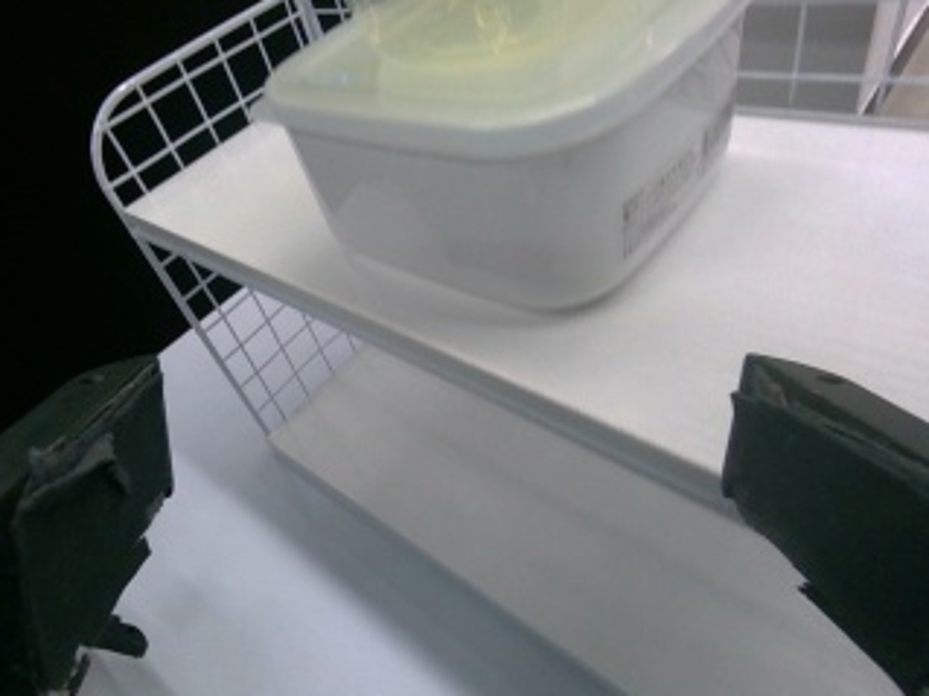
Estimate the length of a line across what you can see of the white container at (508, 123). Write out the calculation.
Real span ≈ 12.7 cm
Edge pixels: (298, 152), (720, 152)
Span in pixels = 720 - 298 = 422 px
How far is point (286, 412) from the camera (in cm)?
47.2
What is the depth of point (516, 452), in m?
0.375
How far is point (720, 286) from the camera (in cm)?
17.1
